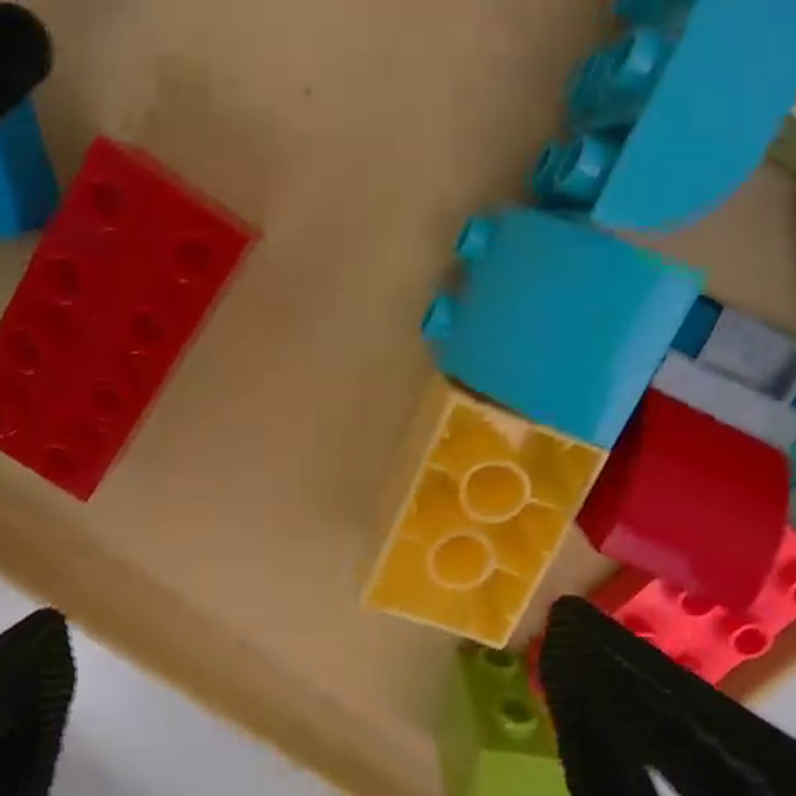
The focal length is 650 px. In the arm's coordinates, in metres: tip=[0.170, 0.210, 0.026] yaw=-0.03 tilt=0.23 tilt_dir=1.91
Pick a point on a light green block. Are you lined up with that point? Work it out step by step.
Light green block: at (499, 722)
Spot straight below the gripper: (329, 486)
Gap right in the image ≈ 0.041 m
Gap up in the image ≈ -0.050 m
Image right, in the arm's axes = (cos(yaw), sin(yaw)) = (cos(-0.03), sin(-0.03)) = (1.000, -0.030)
Image up, in the arm's axes = (-sin(yaw), cos(yaw)) = (0.030, 1.000)
Move = gap right × image right + gap up × image up = 0.041 × (1.000, -0.030) + (-0.050) × (0.030, 1.000) = (0.040, -0.051) m
Goal = tip + move = (0.170, 0.210) + (0.040, -0.051) = (0.210, 0.159) m
Length of the move = √(0.040² + (-0.051)²) = 0.065 m
Lined up (within 0.02 m)? 0.065 ≥ 0.02, so no
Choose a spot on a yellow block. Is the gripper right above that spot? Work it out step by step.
Yellow block: at (490, 511)
Spot straight below the gripper: (329, 486)
Gap right in the image ≈ 0.034 m
Gap up in the image ≈ 0.004 m
Image right, in the arm's axes = (cos(yaw), sin(yaw)) = (cos(-0.03), sin(-0.03)) = (1.000, -0.030)
Image up, in the arm's axes = (-sin(yaw), cos(yaw)) = (0.030, 1.000)
Move = gap right × image right + gap up × image up = 0.034 × (1.000, -0.030) + 0.004 × (0.030, 1.000) = (0.034, 0.003) m
Goal = tip + move = (0.170, 0.210) + (0.034, 0.003) = (0.204, 0.213) m
Length of the move = √(0.034² + 0.003²) = 0.034 m
Lined up (within 0.02 m)? 0.034 ≥ 0.02, so no
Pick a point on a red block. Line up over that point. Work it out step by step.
Red block: at (105, 317)
Spot straight below the gripper: (329, 486)
Gap right in the image ≈ -0.041 m
Gap up in the image ≈ 0.043 m
Image right, in the arm's axes = (cos(yaw), sin(yaw)) = (cos(-0.03), sin(-0.03)) = (1.000, -0.030)
Image up, in the arm's axes = (-sin(yaw), cos(yaw)) = (0.030, 1.000)
Move = gap right × image right + gap up × image up = -0.041 × (1.000, -0.030) + 0.043 × (0.030, 1.000) = (-0.040, 0.044) m
Goal = tip + move = (0.170, 0.210) + (-0.040, 0.044) = (0.130, 0.254) m
Length of the move = √((-0.040)² + 0.044²) = 0.059 m
Lined up before moving (within 0.02 m)? 0.059 ≥ 0.02, so no
